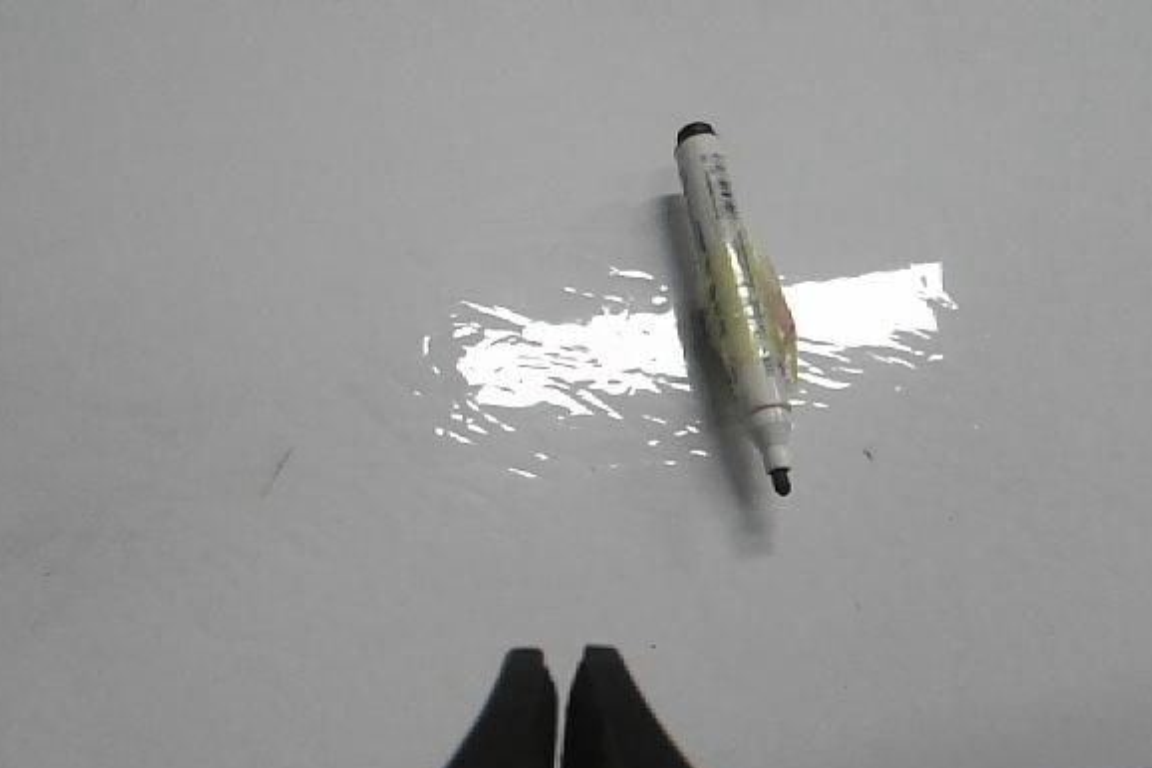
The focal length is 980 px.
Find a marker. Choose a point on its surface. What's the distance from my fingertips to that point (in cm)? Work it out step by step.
Where the fingertips would meet: at (558, 718), depth: about 11.6 cm
Marker: at (744, 304), depth: about 29.7 cm
Forward = object depth - fingertip depth = 29.7 - 11.6 = 18.1 cm
Right of the fingertips: about 5.6 cm
Down from the fingertips: about -7.4 cm
Distance = sqrt(forward^2 + right^2 + down^2) = sqrt(18.1^2 + 5.6^2 + (-7.4)^2) = 20.3 cm
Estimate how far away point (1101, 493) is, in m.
0.284
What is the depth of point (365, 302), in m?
0.291
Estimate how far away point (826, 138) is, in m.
0.329
